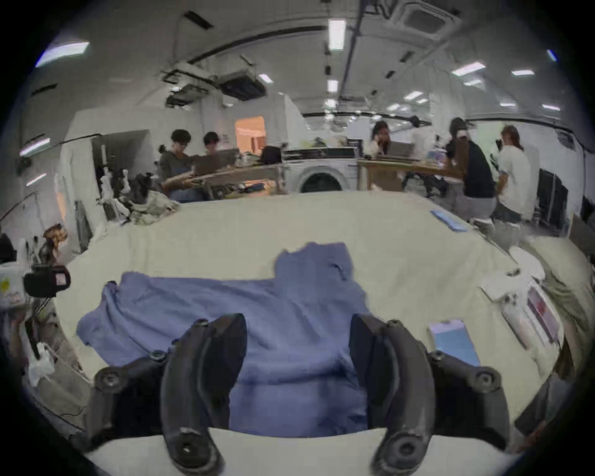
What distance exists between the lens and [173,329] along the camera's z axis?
223 mm

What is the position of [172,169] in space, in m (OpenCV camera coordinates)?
(-1.345, -0.737, 1.493)

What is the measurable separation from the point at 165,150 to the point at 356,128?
723.0 cm

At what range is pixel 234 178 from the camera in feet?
4.785

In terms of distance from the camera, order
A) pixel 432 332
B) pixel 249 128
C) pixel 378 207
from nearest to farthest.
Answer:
pixel 432 332 < pixel 378 207 < pixel 249 128

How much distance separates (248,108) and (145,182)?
4.214 meters

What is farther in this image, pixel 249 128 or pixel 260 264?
pixel 249 128

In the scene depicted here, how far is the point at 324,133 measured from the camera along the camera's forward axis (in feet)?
21.790

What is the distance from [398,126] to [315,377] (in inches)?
360.87

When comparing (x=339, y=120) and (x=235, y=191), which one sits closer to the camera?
(x=235, y=191)

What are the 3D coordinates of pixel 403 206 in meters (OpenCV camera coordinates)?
(0.479, -0.142, 0.699)

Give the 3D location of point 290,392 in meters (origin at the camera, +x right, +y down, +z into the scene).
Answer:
(-0.008, 0.177, 0.151)

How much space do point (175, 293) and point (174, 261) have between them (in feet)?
0.519

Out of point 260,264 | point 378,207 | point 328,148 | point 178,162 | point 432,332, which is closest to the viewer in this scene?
point 432,332

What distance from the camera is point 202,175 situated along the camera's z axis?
1452mm

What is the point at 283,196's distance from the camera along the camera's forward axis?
1.012 m

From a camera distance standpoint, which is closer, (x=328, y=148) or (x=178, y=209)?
(x=178, y=209)

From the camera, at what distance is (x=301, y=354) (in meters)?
0.189

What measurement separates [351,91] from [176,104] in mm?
6927

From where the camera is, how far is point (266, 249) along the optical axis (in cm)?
45.1

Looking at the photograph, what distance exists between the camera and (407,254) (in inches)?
14.72

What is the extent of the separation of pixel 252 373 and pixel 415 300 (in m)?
0.276

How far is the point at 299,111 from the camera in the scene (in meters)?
6.228
